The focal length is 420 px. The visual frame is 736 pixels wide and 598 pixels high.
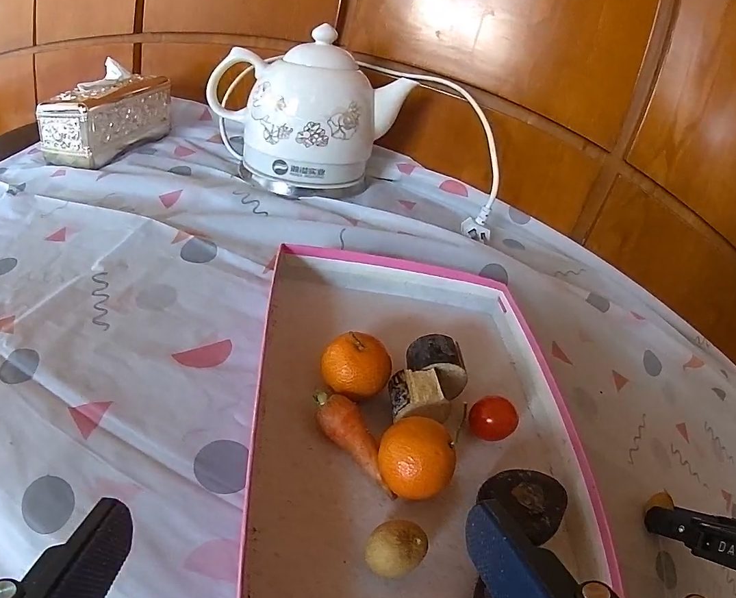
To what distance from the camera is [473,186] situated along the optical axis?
55.0 cm

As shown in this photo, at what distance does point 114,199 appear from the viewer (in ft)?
1.254

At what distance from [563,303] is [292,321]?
27.9 cm

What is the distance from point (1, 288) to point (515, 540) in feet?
1.216

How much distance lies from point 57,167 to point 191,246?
0.986ft

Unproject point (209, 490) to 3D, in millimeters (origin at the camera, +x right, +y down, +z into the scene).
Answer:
(-74, 89, 173)

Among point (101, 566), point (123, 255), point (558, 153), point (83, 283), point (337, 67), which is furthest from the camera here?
point (558, 153)

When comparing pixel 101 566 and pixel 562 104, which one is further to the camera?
pixel 562 104

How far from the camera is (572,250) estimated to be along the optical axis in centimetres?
51.3

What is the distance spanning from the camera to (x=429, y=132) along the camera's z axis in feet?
1.752

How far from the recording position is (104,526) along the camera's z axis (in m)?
0.074

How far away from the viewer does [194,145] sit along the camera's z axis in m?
0.521

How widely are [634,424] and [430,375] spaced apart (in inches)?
9.33

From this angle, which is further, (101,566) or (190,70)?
(190,70)

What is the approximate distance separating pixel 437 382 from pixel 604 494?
159 millimetres

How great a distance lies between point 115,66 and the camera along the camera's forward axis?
44.6 centimetres

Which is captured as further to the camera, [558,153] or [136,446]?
[558,153]

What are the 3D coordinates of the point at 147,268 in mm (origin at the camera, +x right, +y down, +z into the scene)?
(-170, -29, 298)

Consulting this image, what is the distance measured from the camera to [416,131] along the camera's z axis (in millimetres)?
539

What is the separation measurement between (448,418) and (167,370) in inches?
6.79

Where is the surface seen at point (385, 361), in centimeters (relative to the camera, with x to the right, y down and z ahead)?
(1.0, 3.4, 23.0)

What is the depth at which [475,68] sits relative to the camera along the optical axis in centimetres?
47.0

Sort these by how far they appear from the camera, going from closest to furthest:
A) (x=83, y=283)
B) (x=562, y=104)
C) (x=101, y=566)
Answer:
(x=101, y=566), (x=83, y=283), (x=562, y=104)
